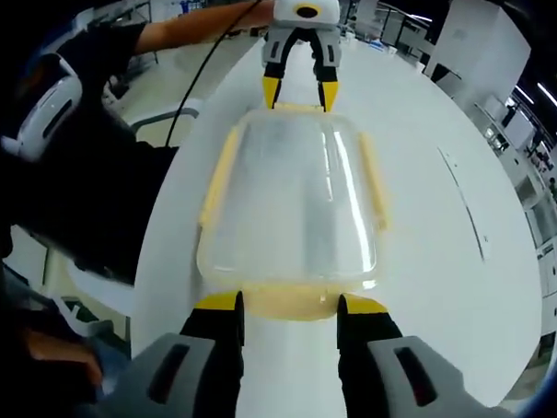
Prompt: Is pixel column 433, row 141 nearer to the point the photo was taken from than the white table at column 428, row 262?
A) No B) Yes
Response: A

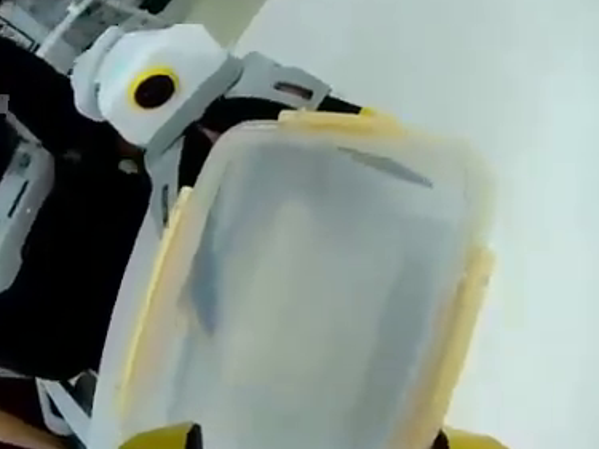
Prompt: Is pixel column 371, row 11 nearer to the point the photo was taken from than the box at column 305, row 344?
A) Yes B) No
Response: B

